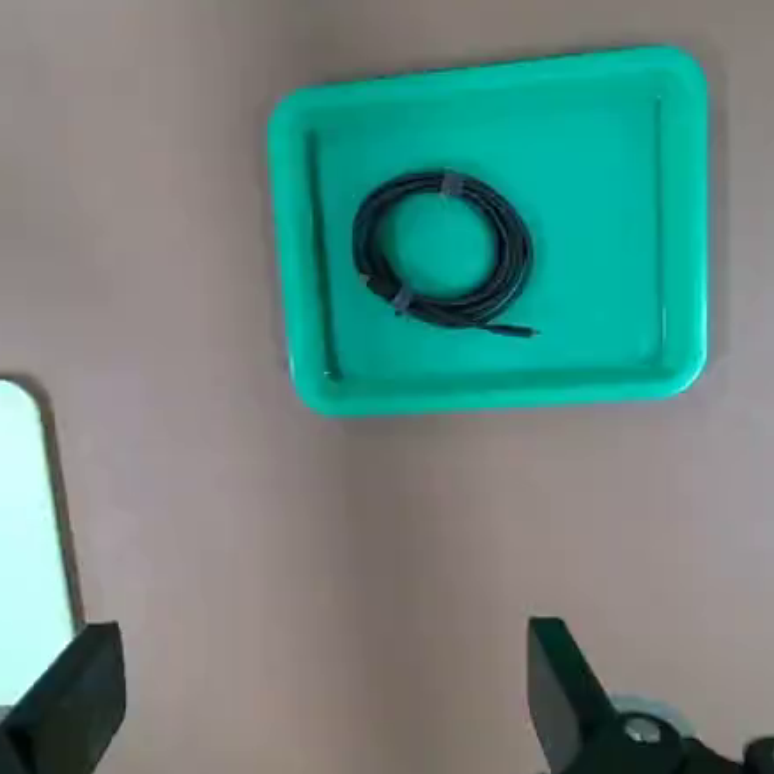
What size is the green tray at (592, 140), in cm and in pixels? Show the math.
Real span ≈ 33.9 cm
Opposite edges: (279, 247), (708, 218)
Apparent span = √((708 - 279)² + (247 - 218)²) = 430 px
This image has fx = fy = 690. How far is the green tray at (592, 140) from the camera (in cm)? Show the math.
Depth = focal length · real span / apparent span = 690 · 33.9 / 430 = 54.4 cm
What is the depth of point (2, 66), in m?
0.594
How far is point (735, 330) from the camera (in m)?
0.554
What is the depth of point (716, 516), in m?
0.584
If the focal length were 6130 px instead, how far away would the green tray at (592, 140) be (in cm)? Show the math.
Depth = focal length · real span / apparent span = 6130 · 33.9 / 430 = 483.3 cm
